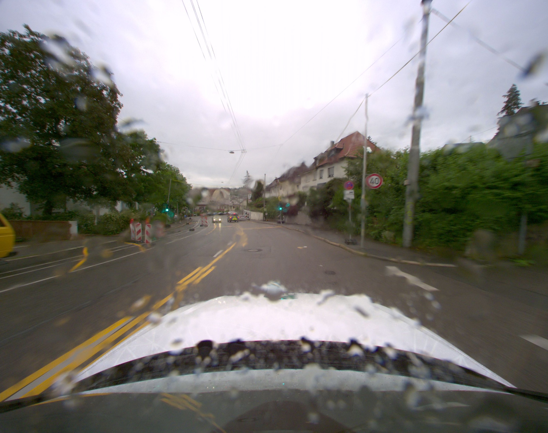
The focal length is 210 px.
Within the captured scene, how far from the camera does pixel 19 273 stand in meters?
5.85

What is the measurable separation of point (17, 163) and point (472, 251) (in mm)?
26153

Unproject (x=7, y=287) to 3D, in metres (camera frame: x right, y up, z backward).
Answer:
(-6.12, -1.62, -4.65)

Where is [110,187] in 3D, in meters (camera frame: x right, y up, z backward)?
(-14.20, 2.36, -17.44)

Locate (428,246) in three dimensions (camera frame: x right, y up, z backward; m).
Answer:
(5.52, -1.14, -7.51)

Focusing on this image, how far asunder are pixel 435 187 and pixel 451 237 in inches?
67.4

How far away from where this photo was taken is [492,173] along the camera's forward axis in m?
5.95

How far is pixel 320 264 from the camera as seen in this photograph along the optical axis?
622cm

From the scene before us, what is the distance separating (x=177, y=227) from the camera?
28240 millimetres

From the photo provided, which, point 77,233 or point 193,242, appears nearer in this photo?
point 193,242

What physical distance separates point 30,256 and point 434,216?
1588 centimetres

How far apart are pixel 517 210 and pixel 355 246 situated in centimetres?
470

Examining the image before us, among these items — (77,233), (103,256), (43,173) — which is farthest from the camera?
(43,173)

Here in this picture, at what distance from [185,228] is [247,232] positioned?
472 inches

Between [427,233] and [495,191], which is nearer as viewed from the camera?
[495,191]

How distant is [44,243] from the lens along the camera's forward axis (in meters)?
11.4

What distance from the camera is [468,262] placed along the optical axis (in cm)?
557

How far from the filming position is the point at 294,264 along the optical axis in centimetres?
638

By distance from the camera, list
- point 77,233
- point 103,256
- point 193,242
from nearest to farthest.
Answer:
point 103,256
point 193,242
point 77,233

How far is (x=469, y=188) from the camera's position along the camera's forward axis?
6075mm

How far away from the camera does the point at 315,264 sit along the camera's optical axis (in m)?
6.25

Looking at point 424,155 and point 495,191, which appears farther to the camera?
point 424,155

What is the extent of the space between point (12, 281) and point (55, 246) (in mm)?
7249
